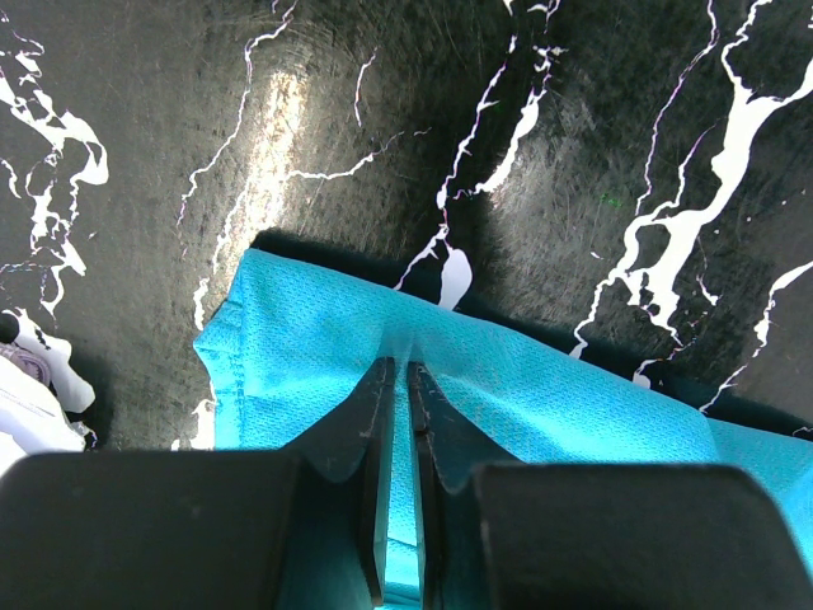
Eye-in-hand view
the teal cloth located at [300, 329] lateral displacement from the jaws: left: 3 cm
